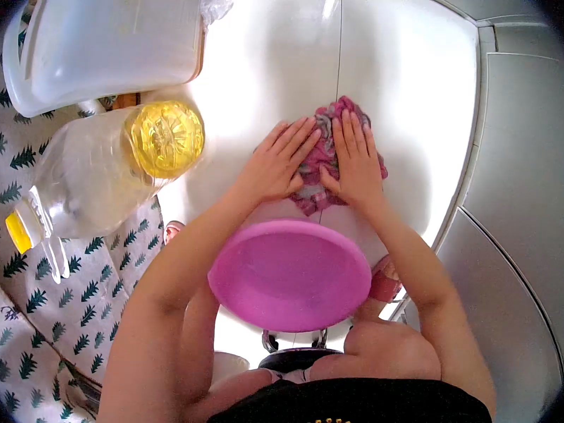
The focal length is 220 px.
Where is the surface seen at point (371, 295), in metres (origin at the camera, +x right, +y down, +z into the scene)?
(0.235, 0.218, 0.504)

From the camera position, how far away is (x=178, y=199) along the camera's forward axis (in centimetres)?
45.4

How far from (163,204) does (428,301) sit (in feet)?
1.873

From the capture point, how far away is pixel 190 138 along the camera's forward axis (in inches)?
14.19

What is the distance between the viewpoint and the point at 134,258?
390 mm

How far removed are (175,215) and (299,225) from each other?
30.8 cm

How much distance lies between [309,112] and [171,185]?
32.6 centimetres

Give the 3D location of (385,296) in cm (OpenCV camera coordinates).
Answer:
(27.4, 22.1, 49.1)

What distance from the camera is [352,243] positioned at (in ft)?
1.168

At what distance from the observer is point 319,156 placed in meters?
0.371

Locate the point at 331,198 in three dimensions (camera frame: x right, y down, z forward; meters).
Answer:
(0.097, -0.026, 0.422)

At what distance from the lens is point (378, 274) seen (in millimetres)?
496

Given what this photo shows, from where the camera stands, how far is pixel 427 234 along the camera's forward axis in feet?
1.455

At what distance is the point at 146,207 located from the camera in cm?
41.4

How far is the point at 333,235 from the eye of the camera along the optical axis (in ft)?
1.168
